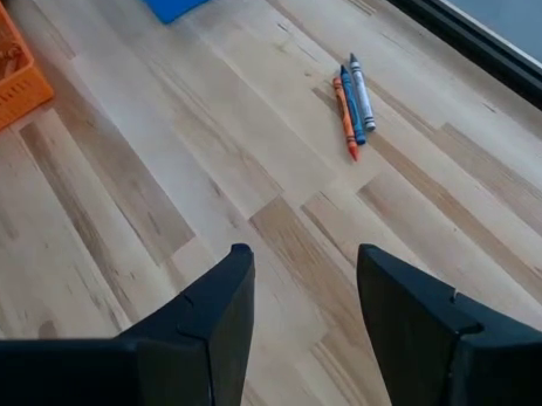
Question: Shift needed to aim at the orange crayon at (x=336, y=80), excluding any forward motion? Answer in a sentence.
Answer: To center the orange crayon at (x=336, y=80) on the tool axis, the gripper moves 0.050 m right and 0.030 m up.

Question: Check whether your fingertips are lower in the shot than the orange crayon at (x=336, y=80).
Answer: Yes.

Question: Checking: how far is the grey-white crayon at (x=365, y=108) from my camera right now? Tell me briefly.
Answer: The grey-white crayon at (x=365, y=108) sits 0.364 m from the camera.

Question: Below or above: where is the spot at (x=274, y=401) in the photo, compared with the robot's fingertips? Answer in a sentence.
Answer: The spot at (x=274, y=401) appears below the robot's fingertips in the photo.

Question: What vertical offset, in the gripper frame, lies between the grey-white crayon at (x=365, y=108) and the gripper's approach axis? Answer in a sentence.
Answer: Aligning the fingers with the grey-white crayon at (x=365, y=108), as seen in the wrist camera, takes a vertical move of 0.006 m up.

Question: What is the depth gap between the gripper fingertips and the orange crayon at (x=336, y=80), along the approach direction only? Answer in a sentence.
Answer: The gripper's remaining advance to be level with the orange crayon at (x=336, y=80) is 0.303 m.

